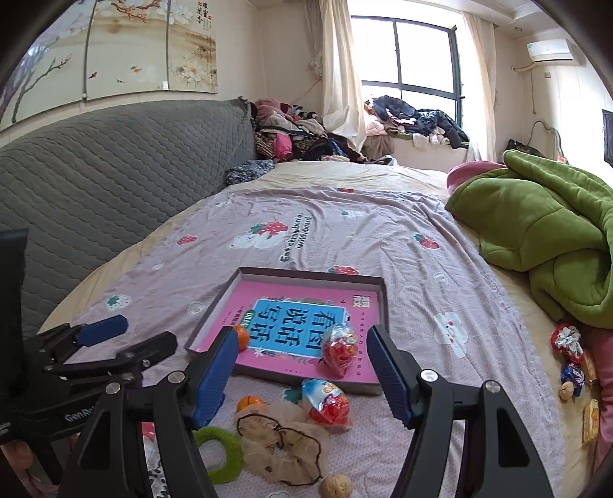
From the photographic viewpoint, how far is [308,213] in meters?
0.753

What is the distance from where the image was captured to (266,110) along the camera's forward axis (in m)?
1.681

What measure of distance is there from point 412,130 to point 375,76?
1084 millimetres

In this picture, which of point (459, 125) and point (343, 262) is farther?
point (459, 125)

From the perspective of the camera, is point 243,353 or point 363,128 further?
point 363,128

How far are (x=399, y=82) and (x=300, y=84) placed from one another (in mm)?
1457

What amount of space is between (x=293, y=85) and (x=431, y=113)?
1673 millimetres

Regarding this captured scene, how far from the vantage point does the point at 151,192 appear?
805 mm

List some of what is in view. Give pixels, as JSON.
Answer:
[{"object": "walnut", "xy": [336, 485]}]

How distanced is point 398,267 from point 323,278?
0.179 meters

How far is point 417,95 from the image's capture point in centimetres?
231.9

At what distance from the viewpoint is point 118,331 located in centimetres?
16.6

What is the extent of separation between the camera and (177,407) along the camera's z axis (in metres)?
0.060

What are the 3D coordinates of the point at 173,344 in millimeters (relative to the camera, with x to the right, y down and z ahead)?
(-96, 56, 147)

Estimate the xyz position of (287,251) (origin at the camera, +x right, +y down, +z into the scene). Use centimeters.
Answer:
(-4.1, -4.2, 58.1)

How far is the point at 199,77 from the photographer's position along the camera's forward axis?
1.150 m

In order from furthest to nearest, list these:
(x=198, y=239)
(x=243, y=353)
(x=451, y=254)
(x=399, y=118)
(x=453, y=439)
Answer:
(x=399, y=118) → (x=198, y=239) → (x=451, y=254) → (x=243, y=353) → (x=453, y=439)

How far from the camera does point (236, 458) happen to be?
18.5 centimetres
